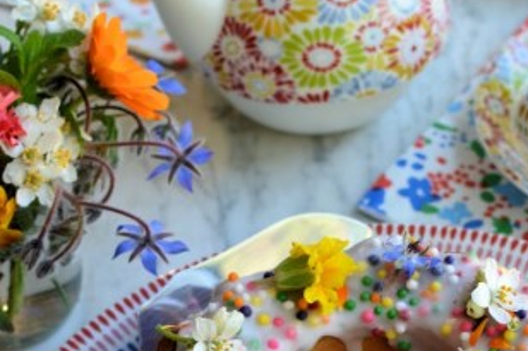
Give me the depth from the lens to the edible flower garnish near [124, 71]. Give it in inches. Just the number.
35.5

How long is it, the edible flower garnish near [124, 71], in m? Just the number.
0.052

